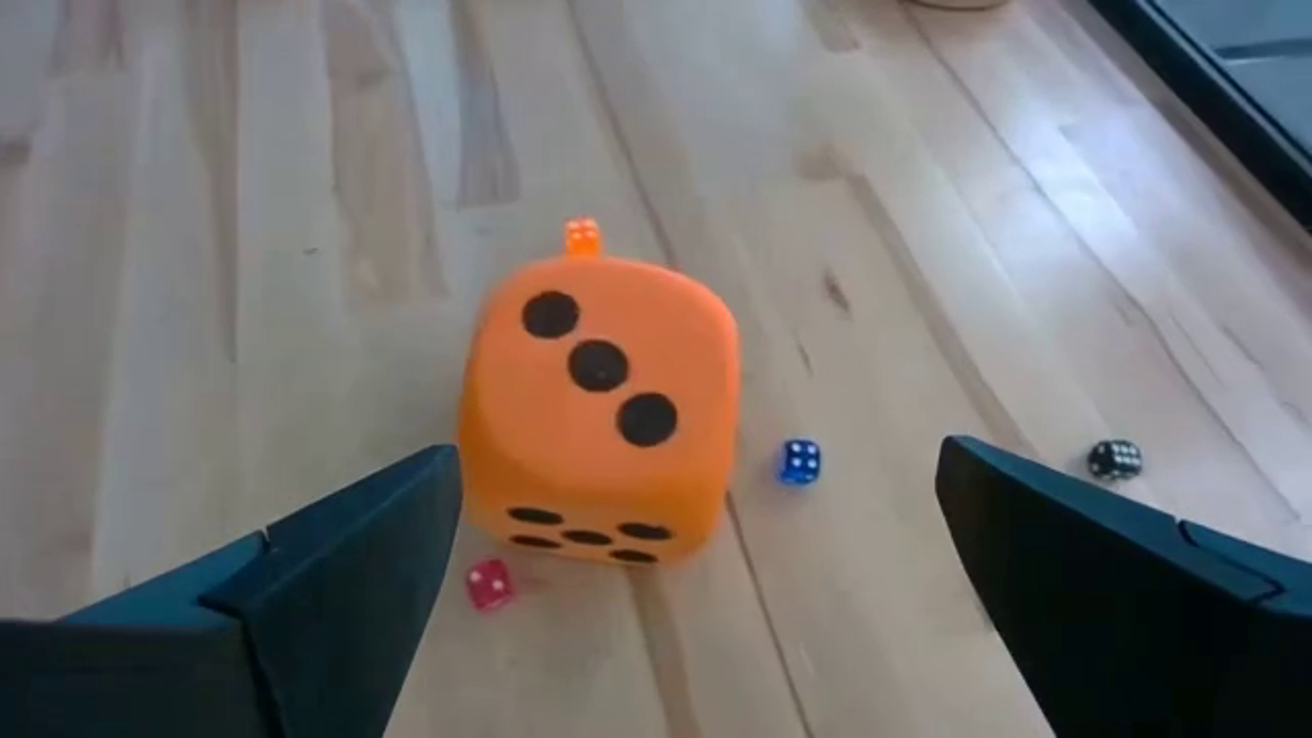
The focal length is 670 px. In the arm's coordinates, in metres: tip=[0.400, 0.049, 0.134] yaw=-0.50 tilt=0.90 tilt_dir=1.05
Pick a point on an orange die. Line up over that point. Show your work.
Orange die: pixel (599, 402)
Spot straight below the gripper: (671, 628)
Gap right in the image: about -0.024 m
Gap up in the image: about 0.046 m
Image right, in the arm's axes = (cos(yaw), sin(yaw)) = (cos(-0.50), sin(-0.50)) = (0.878, -0.479)
Image up, in the arm's axes = (-sin(yaw), cos(yaw)) = (0.479, 0.878)
Move = gap right * image right + gap up * image up = -0.024 * (0.878, -0.479) + 0.046 * (0.479, 0.878) = (0.001, 0.052) m
Goal = tip + move = (0.400, 0.049) + (0.001, 0.052) = (0.401, 0.101) m
Distance to move = sqrt(0.001^2 + 0.052^2) = 0.052 m
Lined up to begin with (within 0.02 m)? 0.052 >= 0.02, so no
